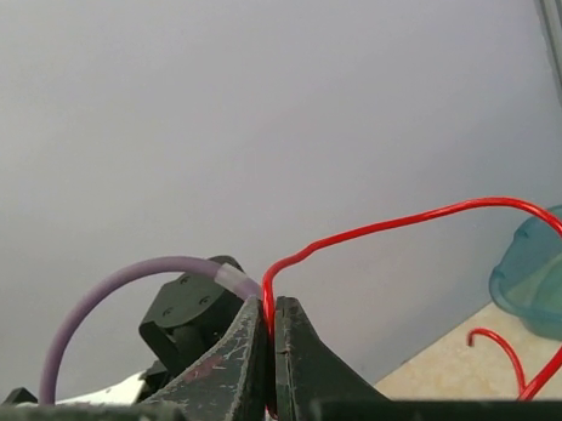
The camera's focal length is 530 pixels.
Query: In terms of distance from the camera, does point (107, 92) exceed point (253, 356)?
Result: yes
Query: How much is the distance from point (107, 92) to point (101, 55)? Answer in a sentence.
Result: The actual distance between point (107, 92) and point (101, 55) is close to 4 centimeters.
Query: How far back from the lens is point (101, 55)? Answer in a sentence.
Result: The distance between the camera and point (101, 55) comes out to 63 centimeters.
Query: How much distance lies between point (128, 322) and point (444, 29), point to point? Answer in a sentence.
Result: The distance of point (128, 322) from point (444, 29) is about 61 centimeters.
Query: Using depth, how far is point (415, 113) from point (253, 356)? Answer in a sentence.
Result: The estimated distance from point (253, 356) to point (415, 113) is 73 centimeters.
Query: Depth-wise, how much farther is point (531, 278) than point (128, 322)? Answer in a sentence.
Result: The front-to-back separation from point (128, 322) back to point (531, 278) is 11 centimeters.
Query: How far away from the viewer does point (444, 29) sit? Answer in a sentence.
Result: From the lens, point (444, 29) is about 76 centimeters away.
